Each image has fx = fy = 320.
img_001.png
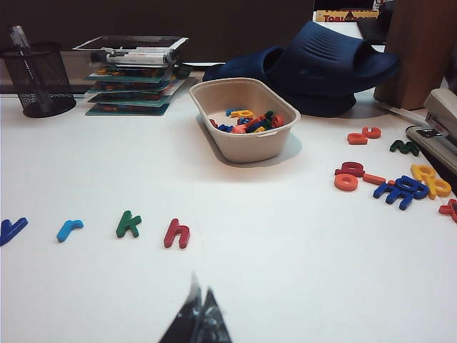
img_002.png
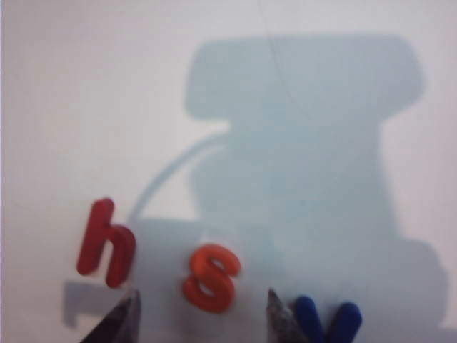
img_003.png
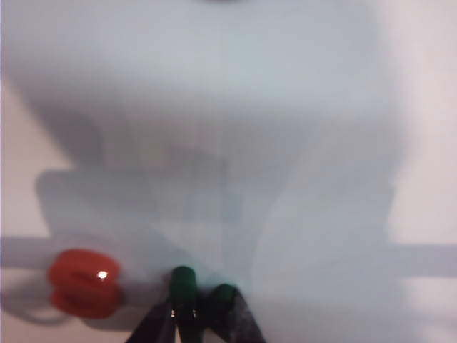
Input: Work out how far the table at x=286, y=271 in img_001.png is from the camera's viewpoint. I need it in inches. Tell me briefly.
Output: Somewhere near 10.3 in.
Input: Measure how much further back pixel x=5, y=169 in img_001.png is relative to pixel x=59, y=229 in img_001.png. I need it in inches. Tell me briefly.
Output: Pixel x=5, y=169 in img_001.png sits 3.6 in further back.
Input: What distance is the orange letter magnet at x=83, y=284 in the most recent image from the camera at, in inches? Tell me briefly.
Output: Around 3.6 in.
